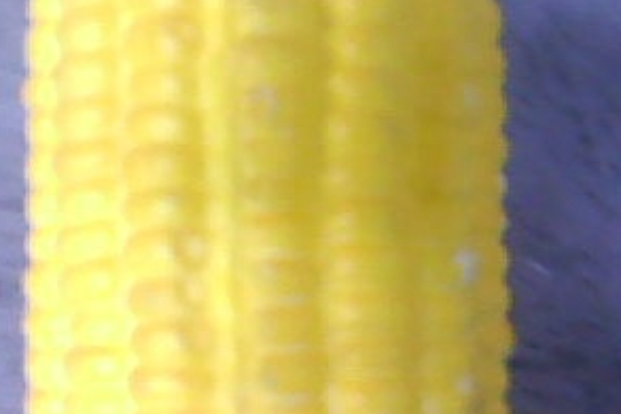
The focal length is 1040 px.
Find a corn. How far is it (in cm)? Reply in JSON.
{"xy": [268, 323], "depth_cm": 8.5}
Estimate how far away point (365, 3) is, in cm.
9.1
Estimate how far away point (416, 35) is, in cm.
9.2
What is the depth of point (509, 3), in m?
0.20
